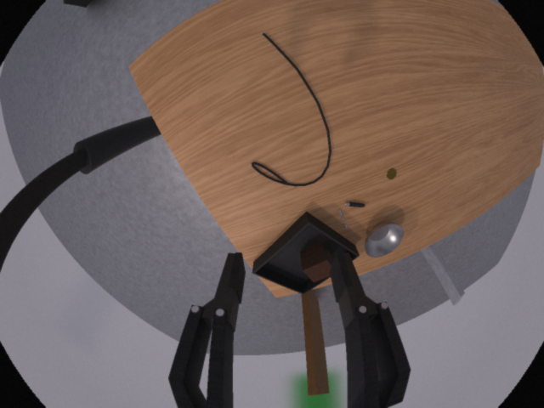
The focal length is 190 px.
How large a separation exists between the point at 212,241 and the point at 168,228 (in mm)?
434

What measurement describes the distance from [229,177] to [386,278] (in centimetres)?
234.3

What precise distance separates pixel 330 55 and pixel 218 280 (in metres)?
2.101

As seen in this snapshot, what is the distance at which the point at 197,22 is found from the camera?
191 millimetres

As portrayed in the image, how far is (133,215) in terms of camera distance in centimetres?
147.3

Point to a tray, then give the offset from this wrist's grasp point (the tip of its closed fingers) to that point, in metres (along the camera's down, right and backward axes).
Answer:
(290, 256), offset (0.082, 0.032, -0.310)

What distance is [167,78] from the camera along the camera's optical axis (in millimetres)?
243

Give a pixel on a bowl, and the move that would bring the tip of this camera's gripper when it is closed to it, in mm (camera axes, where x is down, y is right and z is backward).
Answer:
(383, 239), offset (44, 268, -277)

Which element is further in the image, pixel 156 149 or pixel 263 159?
pixel 156 149

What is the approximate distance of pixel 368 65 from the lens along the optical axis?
0.226 meters

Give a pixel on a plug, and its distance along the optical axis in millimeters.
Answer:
[354, 204], 359 millimeters

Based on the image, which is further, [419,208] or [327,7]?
[419,208]

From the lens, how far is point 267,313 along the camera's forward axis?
90.50 inches

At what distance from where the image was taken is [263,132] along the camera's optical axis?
0.981 ft

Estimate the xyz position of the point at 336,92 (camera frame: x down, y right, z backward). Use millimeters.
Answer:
(-181, 104, -258)

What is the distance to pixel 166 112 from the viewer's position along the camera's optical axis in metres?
0.276

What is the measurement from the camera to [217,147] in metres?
0.314

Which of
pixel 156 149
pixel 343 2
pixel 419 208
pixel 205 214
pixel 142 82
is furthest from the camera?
pixel 205 214

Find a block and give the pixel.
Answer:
(316,262)

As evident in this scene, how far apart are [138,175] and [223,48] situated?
1.437 meters

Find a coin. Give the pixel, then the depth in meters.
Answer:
(391, 173), 0.326 meters

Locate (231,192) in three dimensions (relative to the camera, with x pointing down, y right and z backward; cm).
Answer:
(-2.2, -7.8, -36.1)
